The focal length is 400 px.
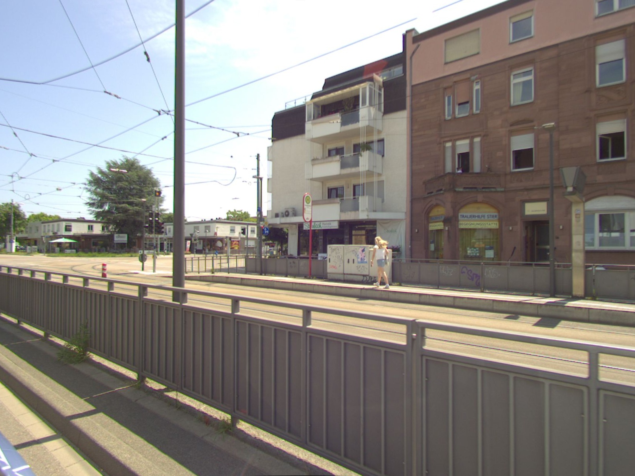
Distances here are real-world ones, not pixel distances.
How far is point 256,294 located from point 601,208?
16.9 metres

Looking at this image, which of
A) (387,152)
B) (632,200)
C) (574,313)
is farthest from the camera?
(387,152)

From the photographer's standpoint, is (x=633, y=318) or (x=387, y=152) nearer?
(x=633, y=318)

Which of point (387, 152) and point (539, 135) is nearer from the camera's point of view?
point (539, 135)

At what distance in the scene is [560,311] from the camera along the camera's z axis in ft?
30.6

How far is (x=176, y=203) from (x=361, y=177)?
2420 centimetres

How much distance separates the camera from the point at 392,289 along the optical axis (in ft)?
39.6

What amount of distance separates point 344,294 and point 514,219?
1302 cm

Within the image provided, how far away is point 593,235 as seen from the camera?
1923cm

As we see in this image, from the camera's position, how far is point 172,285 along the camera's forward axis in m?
15.0

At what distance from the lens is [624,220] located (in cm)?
1848

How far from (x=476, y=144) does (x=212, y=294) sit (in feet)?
57.1

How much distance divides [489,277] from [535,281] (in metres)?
1.26

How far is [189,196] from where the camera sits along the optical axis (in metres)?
3.76

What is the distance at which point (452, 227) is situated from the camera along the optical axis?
21.1 meters

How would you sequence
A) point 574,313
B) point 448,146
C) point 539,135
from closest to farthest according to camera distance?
point 574,313 < point 539,135 < point 448,146

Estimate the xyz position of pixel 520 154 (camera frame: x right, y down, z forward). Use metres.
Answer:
(12.81, -5.12, 25.47)

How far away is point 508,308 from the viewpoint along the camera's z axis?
9.97 m

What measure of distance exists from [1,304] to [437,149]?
22.0m

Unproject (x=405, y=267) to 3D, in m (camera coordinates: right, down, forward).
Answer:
(3.16, 1.04, 14.36)

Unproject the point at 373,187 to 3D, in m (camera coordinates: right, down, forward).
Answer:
(3.71, -3.32, 26.62)

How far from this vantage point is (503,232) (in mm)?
21371

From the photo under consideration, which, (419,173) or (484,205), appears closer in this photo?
(484,205)
